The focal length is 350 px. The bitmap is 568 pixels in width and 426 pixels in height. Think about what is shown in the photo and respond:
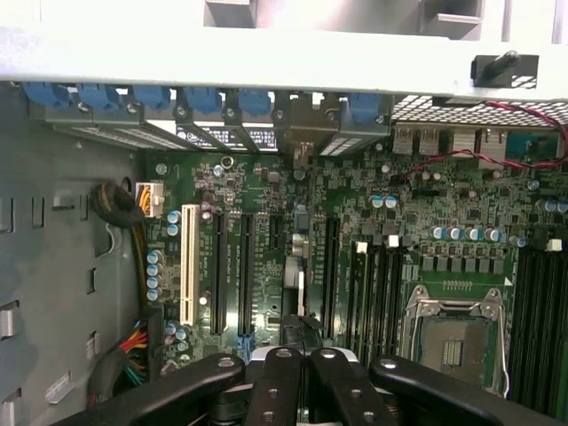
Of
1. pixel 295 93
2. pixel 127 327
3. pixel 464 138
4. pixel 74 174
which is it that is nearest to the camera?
pixel 295 93

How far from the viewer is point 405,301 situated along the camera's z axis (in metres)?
0.258

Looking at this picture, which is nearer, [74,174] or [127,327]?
[74,174]

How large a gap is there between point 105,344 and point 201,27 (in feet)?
0.652

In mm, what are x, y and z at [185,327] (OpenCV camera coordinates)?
(-72, 81, 256)

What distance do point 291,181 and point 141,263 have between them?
12.4 cm

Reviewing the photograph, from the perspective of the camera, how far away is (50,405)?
0.547 feet

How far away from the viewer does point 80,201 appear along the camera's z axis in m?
0.185

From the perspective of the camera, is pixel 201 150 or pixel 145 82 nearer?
pixel 145 82

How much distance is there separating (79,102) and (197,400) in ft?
0.407

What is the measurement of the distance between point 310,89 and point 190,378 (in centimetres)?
8.7

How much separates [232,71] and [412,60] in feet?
0.171

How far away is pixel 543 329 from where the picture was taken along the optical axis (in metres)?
0.258

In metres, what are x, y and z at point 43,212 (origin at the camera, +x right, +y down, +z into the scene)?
(-0.109, -0.002, 0.156)

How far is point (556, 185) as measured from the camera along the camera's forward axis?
253 millimetres

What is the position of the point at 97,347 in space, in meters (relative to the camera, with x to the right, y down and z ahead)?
(-0.111, 0.078, 0.206)

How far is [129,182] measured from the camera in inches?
9.56

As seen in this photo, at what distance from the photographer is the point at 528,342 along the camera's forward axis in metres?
0.259

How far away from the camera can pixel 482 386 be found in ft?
0.857

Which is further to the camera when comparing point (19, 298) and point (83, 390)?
point (83, 390)

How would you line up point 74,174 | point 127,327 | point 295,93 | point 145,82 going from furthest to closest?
point 127,327 > point 74,174 > point 295,93 > point 145,82

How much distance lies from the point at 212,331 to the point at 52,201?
0.141 metres

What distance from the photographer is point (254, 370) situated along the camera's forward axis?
0.333 feet
